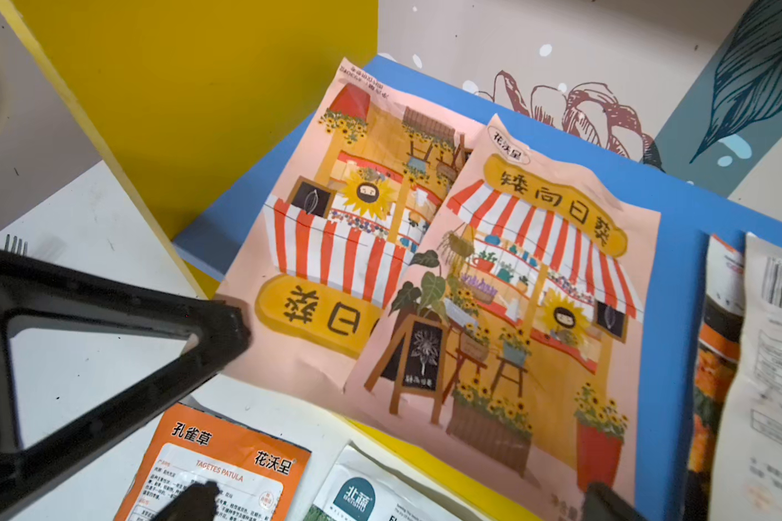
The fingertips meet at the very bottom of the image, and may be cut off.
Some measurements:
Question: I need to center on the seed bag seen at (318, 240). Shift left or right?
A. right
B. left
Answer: B

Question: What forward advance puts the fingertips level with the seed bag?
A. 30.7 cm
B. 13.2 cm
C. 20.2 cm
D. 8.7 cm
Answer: D

